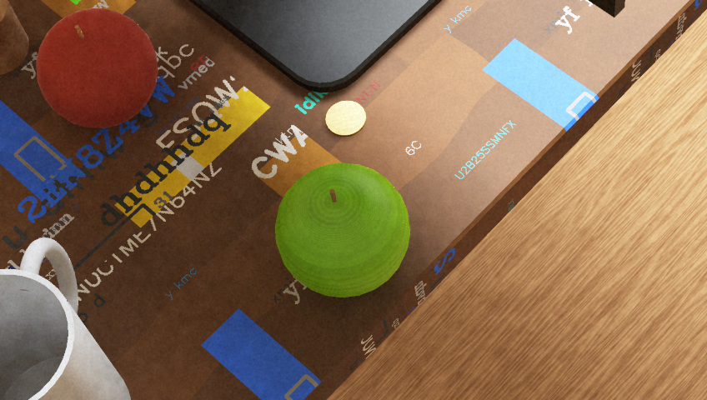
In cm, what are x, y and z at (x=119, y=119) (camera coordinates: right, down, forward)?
(-13.8, -4.8, 85.1)

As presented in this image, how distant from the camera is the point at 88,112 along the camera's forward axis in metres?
0.838

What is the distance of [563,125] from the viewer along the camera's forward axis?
842 mm

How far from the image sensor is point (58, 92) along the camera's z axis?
834 millimetres

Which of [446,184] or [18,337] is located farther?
[446,184]

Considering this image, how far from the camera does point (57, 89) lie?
833mm

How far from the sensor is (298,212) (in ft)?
2.501

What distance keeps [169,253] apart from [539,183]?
1104 millimetres

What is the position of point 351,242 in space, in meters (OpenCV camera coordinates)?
(-0.001, 0.022, 0.752)

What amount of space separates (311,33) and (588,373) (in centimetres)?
97.1

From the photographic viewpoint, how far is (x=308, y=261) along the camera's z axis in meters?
0.760

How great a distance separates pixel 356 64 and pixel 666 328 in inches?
39.47

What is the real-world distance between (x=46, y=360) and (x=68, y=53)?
0.576 feet

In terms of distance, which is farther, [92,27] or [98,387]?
[92,27]

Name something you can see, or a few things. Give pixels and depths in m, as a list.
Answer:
- coin (345, 118): 0.859 m

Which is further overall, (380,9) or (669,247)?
(669,247)

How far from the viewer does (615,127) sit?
6.250 ft

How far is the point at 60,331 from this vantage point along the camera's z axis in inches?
30.39
